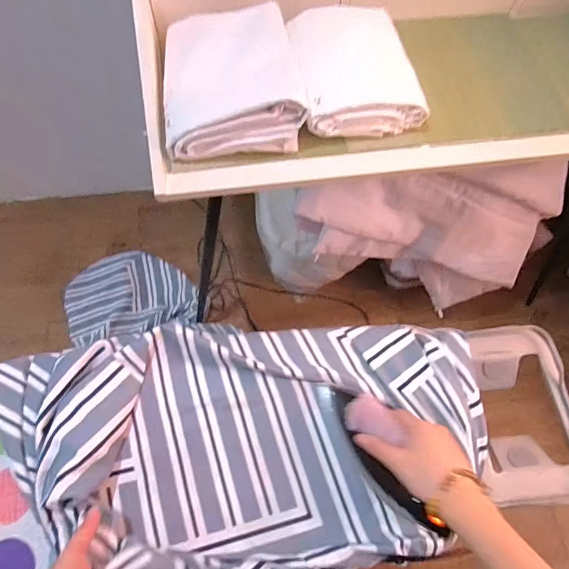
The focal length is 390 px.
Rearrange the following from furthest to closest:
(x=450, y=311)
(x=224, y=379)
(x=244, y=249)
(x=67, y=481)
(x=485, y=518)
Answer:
(x=244, y=249) > (x=450, y=311) > (x=224, y=379) > (x=67, y=481) > (x=485, y=518)

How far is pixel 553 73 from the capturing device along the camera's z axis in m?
0.783

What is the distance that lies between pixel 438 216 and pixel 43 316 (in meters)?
1.251

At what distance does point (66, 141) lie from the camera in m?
1.716

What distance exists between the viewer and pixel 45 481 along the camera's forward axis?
45.2cm

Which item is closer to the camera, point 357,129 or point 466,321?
point 357,129

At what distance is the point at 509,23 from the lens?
0.859 metres

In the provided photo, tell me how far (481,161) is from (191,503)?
28.74 inches

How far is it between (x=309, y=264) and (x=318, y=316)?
0.650 feet

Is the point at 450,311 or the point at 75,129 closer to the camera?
the point at 450,311

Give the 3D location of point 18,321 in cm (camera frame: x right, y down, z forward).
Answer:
(-86.5, 12.2, 125.6)

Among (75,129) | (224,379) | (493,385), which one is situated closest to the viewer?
(224,379)

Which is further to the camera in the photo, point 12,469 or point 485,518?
point 12,469

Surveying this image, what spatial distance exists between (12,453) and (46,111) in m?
1.623

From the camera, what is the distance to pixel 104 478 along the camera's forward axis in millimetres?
483

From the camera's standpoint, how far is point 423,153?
0.697 m

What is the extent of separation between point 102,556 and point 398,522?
0.354 m

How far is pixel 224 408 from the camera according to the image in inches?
21.51

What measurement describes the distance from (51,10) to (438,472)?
1955mm

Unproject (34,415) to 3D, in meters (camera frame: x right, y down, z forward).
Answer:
(-0.323, 0.169, 0.496)

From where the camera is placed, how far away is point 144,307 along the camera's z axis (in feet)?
4.207

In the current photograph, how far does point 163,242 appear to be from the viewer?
139.6cm

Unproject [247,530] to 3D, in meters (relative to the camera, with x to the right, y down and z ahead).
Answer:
(-0.047, 0.311, 0.487)
